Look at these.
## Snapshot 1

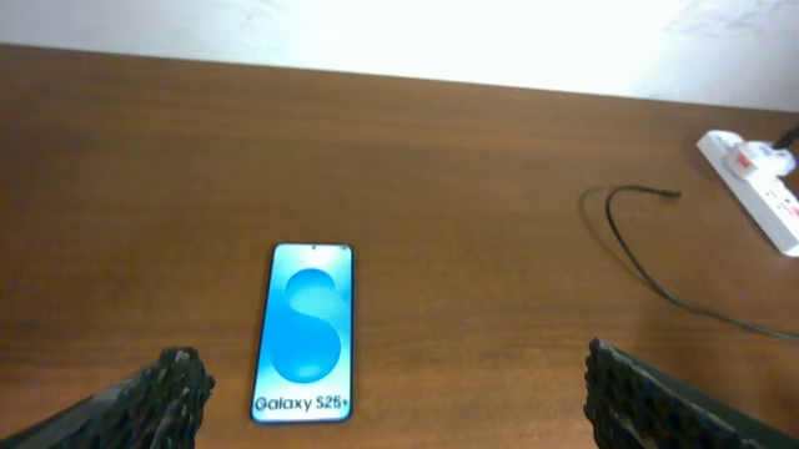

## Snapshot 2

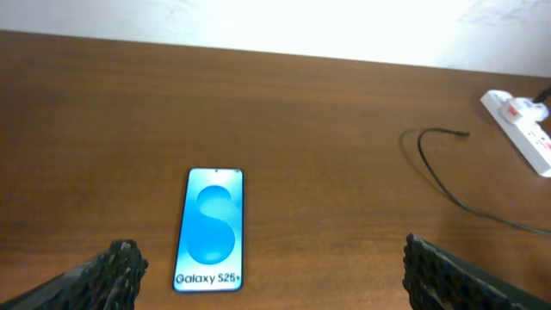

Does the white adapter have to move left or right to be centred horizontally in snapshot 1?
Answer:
Left.
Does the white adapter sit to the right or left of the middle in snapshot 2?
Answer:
Right.
